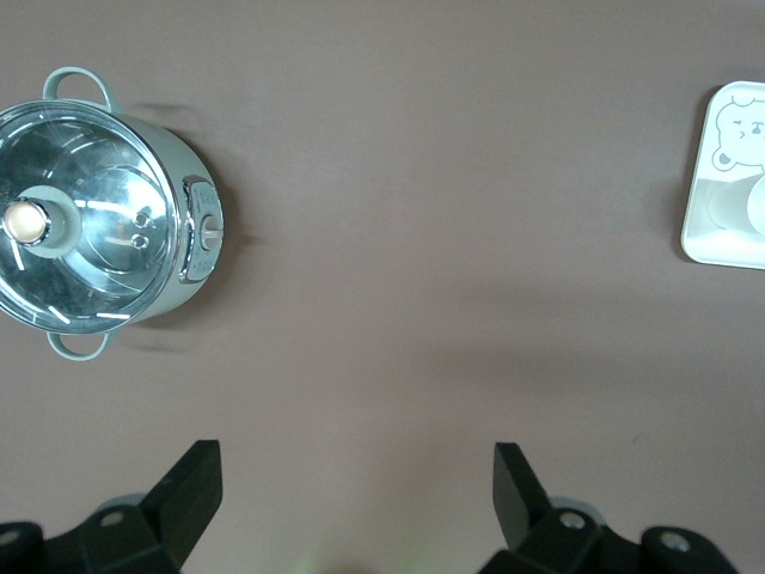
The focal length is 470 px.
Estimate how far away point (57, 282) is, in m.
0.53
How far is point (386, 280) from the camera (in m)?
0.61
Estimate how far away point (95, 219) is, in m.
0.56
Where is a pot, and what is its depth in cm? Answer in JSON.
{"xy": [112, 220], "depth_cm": 56.5}
